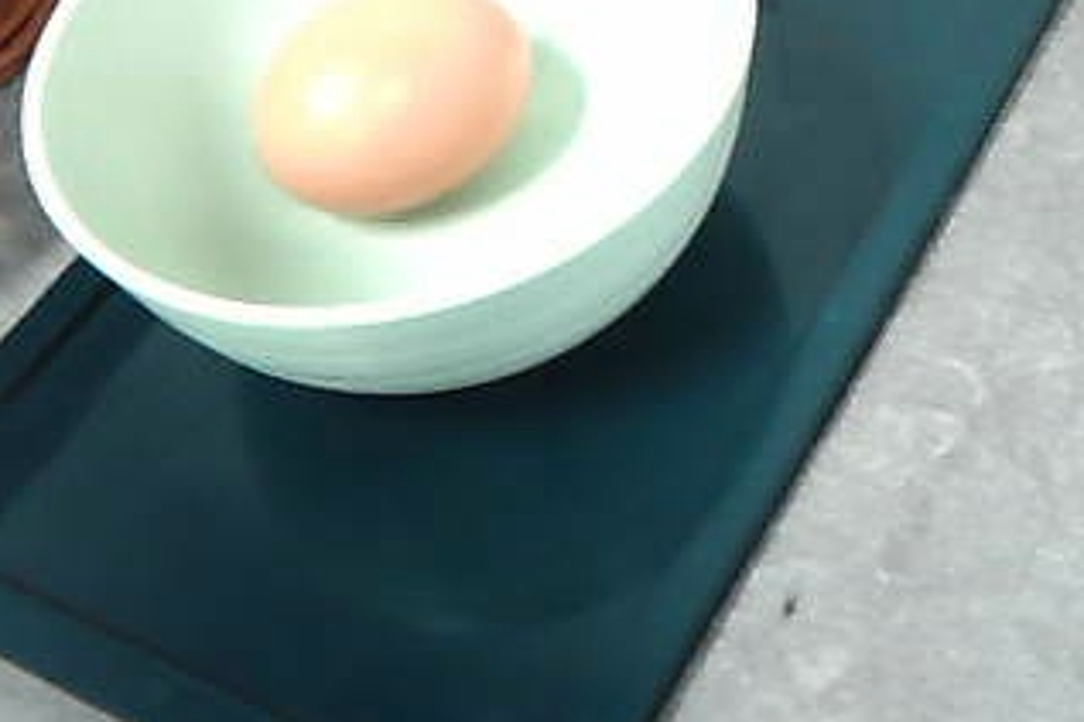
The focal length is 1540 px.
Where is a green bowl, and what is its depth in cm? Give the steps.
Location: (435, 313)
Edges: (25, 94), (743, 94)
Size in pixels = 743 - 25 = 718 px
Physical size ≈ 12.7 cm
Depth = focal length * physical size / size in pixels = 1540 * 12.7 / 718 = 27.2 cm
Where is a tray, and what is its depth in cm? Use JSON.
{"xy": [470, 538], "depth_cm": 29.0}
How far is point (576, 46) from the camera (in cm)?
32.3
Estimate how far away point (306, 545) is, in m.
0.293
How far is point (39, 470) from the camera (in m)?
0.308
